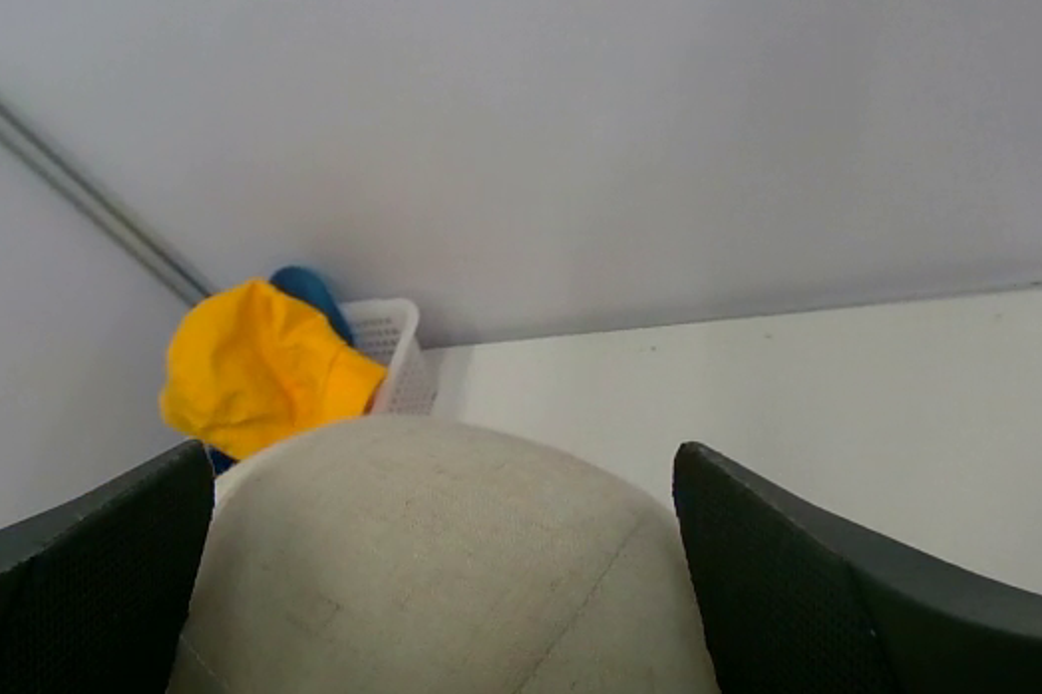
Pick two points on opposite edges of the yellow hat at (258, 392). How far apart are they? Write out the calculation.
Physical size ≈ 16.2 cm
Edges: (225, 451), (307, 306)
Apparent size = √((307 - 225)² + (451 - 306)²) = 167 px
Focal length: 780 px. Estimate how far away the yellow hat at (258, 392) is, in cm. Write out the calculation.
Depth = focal length × physical size / apparent size = 780 × 16.2 / 167 = 75.7 cm
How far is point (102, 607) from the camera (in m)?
0.104
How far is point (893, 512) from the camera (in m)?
0.512
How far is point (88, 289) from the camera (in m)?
0.829
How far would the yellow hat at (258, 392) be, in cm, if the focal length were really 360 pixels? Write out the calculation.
Depth = focal length × physical size / apparent size = 360 × 16.2 / 167 = 34.9 cm
